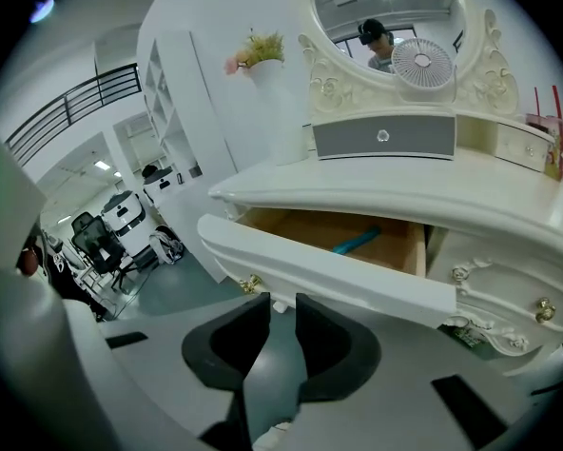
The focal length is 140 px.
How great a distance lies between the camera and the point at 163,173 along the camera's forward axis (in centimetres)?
171.9

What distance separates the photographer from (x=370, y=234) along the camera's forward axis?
25.1 centimetres

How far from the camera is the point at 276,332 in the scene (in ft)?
2.24

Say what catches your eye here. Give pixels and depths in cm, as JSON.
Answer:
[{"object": "white dressing bench", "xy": [290, 183], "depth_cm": 20.9}]

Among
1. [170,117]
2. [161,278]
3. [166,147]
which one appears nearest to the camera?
[170,117]

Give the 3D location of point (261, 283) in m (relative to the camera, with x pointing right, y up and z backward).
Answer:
(-0.029, -0.081, -0.193)

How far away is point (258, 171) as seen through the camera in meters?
0.36

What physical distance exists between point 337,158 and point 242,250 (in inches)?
9.24

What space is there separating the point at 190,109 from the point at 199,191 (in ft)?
1.78

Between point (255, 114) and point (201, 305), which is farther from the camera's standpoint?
point (201, 305)

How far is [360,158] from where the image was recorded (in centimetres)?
21.8

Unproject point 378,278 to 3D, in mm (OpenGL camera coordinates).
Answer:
(70, -38, -89)

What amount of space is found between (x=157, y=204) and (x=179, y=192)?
155 millimetres

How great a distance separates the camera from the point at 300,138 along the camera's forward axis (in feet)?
0.97

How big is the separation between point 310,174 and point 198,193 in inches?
34.58

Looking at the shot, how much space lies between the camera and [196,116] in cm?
70.5

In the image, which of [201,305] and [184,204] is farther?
[201,305]

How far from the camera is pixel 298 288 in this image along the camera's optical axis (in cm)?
14.2
